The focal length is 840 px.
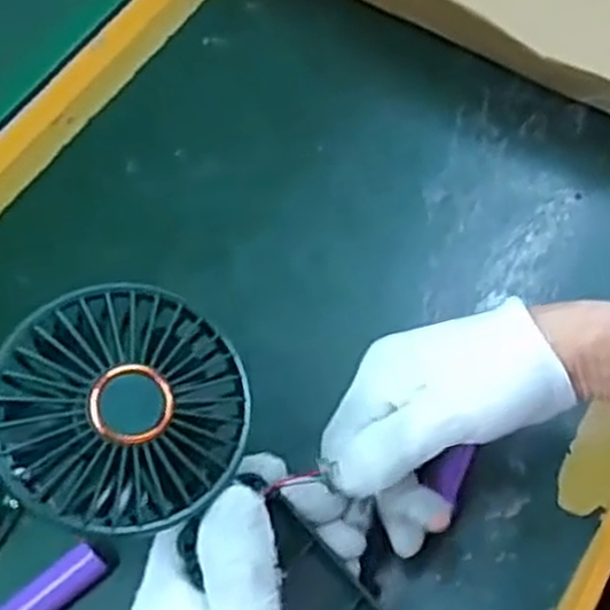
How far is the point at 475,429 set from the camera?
34.5cm

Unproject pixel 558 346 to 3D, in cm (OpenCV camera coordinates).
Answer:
(10.7, 1.8, 34.2)

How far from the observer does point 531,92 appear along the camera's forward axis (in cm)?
53.3

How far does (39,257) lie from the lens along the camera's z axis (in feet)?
1.70

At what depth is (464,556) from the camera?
1.349 feet

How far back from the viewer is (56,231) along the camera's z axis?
525 millimetres

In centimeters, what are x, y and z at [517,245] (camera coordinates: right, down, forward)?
(12.7, -3.5, 48.4)

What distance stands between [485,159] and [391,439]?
0.24 meters

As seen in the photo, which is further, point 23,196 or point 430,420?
point 23,196

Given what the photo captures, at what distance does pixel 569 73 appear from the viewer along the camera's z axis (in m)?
0.49

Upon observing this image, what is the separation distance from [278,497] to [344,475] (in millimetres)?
28

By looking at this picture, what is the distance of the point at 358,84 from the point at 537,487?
0.28 meters

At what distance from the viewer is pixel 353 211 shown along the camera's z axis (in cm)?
51.4

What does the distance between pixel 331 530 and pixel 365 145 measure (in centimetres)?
26.3

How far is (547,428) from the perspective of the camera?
435 millimetres

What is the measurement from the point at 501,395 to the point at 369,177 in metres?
0.22

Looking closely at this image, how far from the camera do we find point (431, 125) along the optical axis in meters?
0.53

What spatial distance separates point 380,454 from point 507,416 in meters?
0.06

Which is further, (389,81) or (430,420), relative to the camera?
(389,81)

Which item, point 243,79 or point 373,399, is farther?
point 243,79

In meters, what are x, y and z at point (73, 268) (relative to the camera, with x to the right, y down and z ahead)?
(-0.127, -0.021, 0.514)
